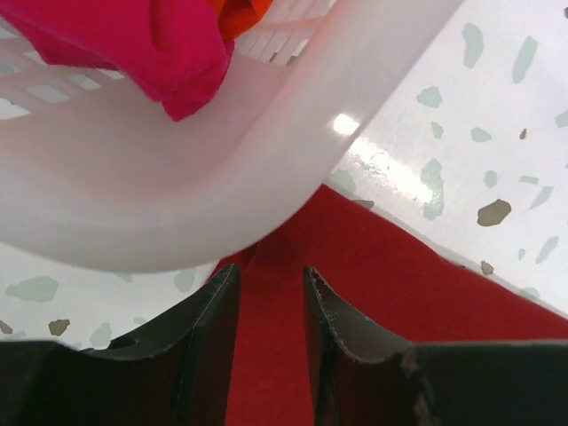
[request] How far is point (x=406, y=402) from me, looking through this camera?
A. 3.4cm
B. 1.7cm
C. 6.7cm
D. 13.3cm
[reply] A. 3.4cm
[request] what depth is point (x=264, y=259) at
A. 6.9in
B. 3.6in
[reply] A. 6.9in
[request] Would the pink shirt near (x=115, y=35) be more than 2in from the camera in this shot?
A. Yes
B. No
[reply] A. Yes
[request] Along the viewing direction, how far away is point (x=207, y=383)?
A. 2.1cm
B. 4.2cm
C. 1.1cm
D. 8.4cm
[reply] D. 8.4cm
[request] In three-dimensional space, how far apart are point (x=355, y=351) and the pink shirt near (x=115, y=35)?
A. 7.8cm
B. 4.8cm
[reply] A. 7.8cm
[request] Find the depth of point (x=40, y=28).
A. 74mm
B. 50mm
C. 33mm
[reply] A. 74mm
